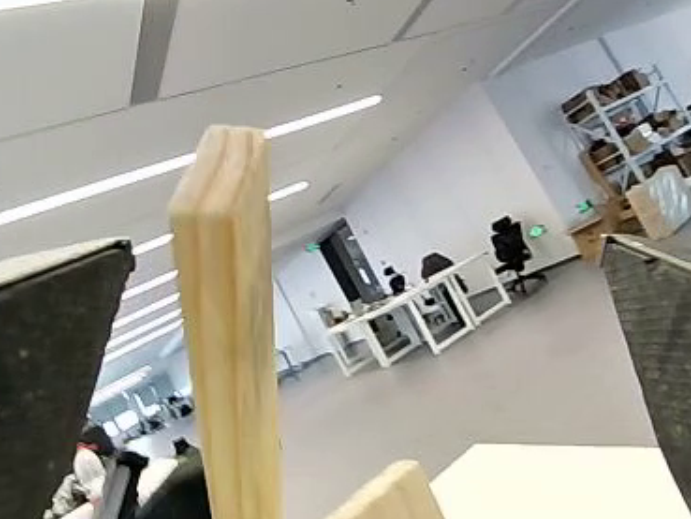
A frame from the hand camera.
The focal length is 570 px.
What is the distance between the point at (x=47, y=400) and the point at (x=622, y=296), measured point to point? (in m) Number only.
0.085
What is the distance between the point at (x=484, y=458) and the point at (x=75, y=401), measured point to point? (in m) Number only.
0.822
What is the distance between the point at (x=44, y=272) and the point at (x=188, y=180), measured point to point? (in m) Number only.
0.036
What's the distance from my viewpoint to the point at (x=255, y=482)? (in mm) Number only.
133
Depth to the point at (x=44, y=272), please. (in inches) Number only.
2.9
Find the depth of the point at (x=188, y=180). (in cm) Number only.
10.5
